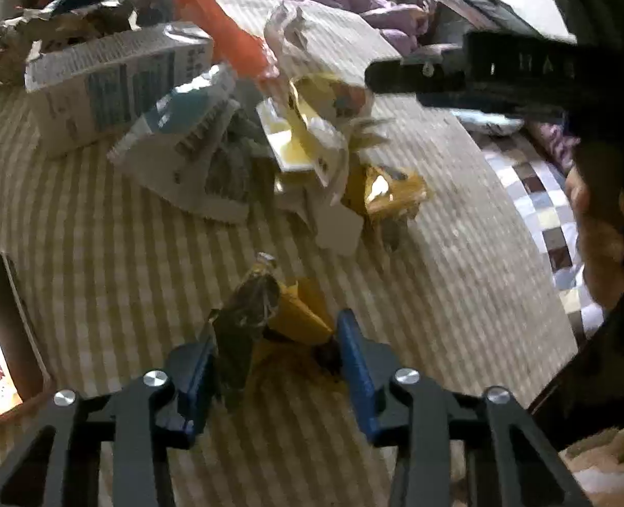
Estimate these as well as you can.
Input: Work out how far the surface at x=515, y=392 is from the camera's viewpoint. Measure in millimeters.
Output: 159 millimeters
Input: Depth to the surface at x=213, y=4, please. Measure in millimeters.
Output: 164 millimeters
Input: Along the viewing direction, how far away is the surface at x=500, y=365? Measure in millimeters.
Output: 164 millimeters
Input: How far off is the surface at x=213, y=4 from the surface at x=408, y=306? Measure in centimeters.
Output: 23.4 centimeters
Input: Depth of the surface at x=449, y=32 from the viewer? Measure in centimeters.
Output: 122.0 centimeters
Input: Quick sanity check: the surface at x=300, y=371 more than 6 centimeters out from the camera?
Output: yep
